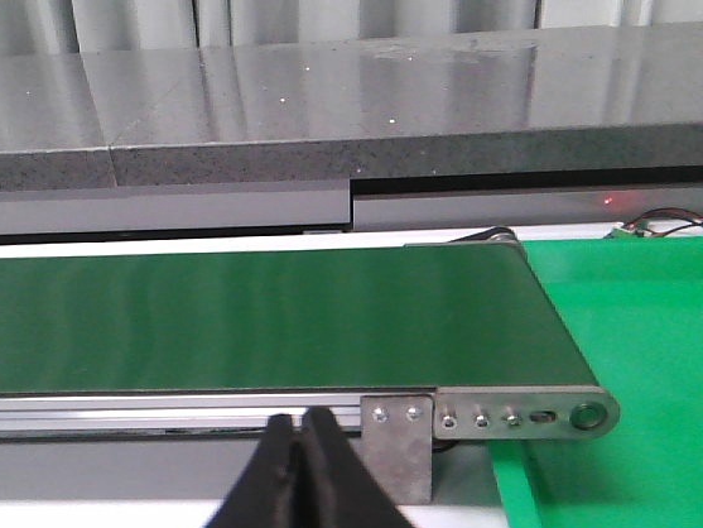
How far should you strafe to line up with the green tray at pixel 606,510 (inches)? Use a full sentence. The TCP must translate sideways to align with the green tray at pixel 606,510, by 5.8 in to the right.
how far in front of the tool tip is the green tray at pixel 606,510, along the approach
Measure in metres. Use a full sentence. The green tray at pixel 606,510 lies ahead of the gripper tips, along the gripper axis, by 0.150 m.
